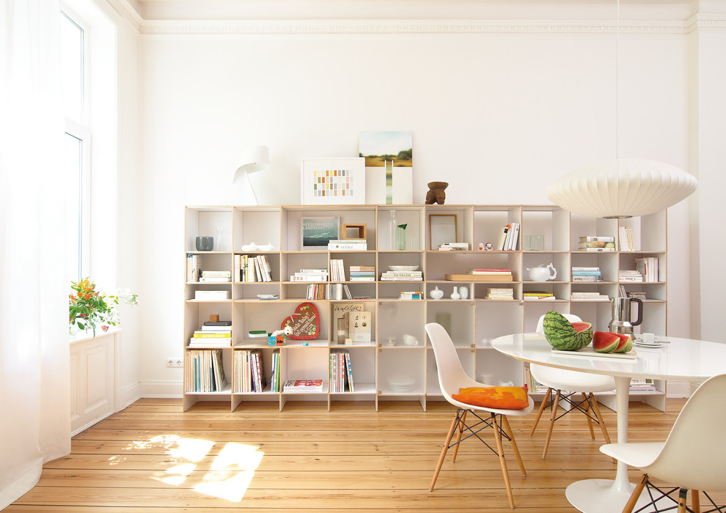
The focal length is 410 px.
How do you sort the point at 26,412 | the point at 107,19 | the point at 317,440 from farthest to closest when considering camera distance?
the point at 107,19 → the point at 317,440 → the point at 26,412

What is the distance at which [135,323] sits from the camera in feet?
12.8

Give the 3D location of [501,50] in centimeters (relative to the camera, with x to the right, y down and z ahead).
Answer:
(135, -201, 402)

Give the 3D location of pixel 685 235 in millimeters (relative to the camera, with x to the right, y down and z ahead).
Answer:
(3126, -203, 4004)

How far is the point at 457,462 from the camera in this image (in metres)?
2.67

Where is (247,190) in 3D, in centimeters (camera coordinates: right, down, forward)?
(-107, -62, 384)

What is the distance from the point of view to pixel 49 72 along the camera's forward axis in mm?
2650

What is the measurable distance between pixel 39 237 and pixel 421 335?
9.62ft

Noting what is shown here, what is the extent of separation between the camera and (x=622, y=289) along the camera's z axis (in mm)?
3145

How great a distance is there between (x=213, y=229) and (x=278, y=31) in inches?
79.7

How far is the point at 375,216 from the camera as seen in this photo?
3.95 meters

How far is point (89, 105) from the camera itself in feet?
12.0

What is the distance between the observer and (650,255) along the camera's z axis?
12.5 feet

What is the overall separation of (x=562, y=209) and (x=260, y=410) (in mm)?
3256

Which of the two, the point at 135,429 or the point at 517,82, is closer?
the point at 135,429

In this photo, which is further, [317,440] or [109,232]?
[109,232]

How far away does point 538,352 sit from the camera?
7.13 feet

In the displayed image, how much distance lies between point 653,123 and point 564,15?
1.37 metres

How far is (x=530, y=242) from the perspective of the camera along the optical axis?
378cm

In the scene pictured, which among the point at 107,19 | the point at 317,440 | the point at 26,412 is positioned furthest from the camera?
the point at 107,19

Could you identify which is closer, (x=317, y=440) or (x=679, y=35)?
(x=317, y=440)

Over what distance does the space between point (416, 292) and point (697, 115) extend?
3185 mm

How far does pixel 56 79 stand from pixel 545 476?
400 centimetres
